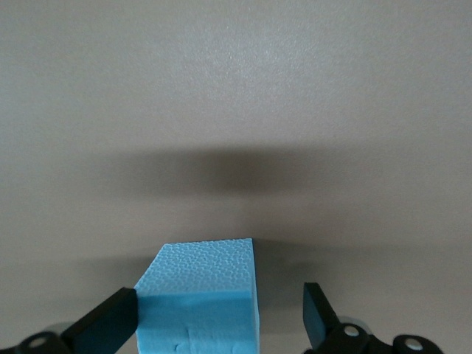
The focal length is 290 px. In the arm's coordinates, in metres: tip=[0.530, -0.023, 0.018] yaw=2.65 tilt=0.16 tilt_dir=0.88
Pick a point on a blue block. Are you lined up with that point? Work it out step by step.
Blue block: pixel (199, 302)
Spot straight below the gripper: (220, 288)
Offset right in the picture ≈ -0.007 m
Offset up in the picture ≈ 0.015 m (measured parallel to the ground, though from here the point appears below the landing spot)
Picture right, in the arm's axes = (cos(yaw), sin(yaw)) = (cos(2.65), sin(2.65)) = (-0.882, 0.472)
Picture up, in the arm's axes = (-sin(yaw), cos(yaw)) = (-0.472, -0.882)
Move = offset right × picture right + offset up × picture up = -0.007 × (-0.882, 0.472) + 0.015 × (-0.472, -0.882) = (-0.001, -0.017) m
Target = tip + move = (0.530, -0.023) + (-0.001, -0.017) = (0.529, -0.040) m
Distance to move = √((-0.001)² + (-0.017)²) = 0.017 m
Lined up (within 0.02 m)? 0.017 < 0.02, so yes
